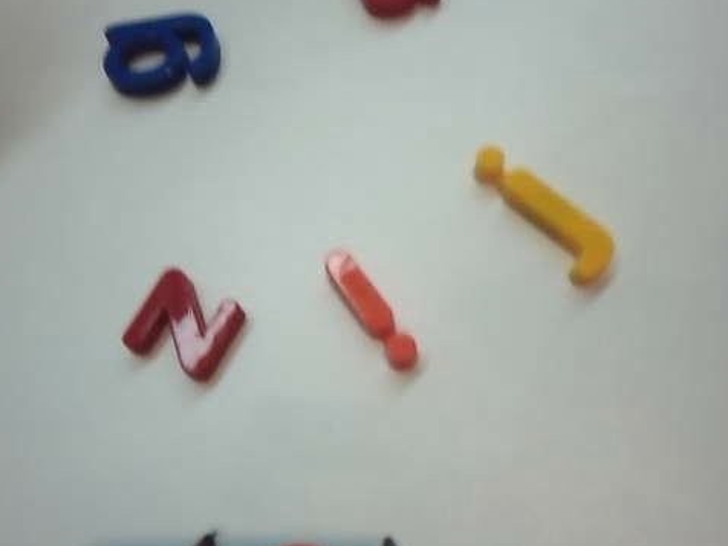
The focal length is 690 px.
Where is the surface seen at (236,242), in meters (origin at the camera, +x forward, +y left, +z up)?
(0.175, 0.032, 0.008)

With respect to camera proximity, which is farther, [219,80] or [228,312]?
[219,80]

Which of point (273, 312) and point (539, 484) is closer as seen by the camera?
point (539, 484)

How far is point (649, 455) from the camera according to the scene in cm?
14.5

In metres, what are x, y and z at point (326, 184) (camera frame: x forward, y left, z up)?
(0.179, 0.010, 0.023)

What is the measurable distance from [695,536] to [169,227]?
13.9cm

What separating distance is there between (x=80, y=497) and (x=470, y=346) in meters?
0.09

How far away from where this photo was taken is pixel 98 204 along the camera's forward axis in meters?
0.18

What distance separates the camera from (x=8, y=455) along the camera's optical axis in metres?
0.16

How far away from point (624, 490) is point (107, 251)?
134 mm

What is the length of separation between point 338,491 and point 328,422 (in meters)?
0.01

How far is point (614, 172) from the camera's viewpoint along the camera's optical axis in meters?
0.17

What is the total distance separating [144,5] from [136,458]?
13.3cm

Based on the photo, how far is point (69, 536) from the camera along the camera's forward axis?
0.496ft

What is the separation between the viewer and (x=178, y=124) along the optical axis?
191 millimetres

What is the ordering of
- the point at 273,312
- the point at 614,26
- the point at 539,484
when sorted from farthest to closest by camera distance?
the point at 614,26 > the point at 273,312 > the point at 539,484

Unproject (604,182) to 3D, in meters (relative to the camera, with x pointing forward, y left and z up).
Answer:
(0.171, -0.059, 0.022)

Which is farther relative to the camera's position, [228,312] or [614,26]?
[614,26]

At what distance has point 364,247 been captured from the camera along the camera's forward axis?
0.17m

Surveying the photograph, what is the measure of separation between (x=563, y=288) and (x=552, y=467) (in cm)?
4.1

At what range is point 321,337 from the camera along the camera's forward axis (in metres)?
0.16

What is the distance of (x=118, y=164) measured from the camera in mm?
188

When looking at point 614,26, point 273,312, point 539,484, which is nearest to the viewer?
point 539,484
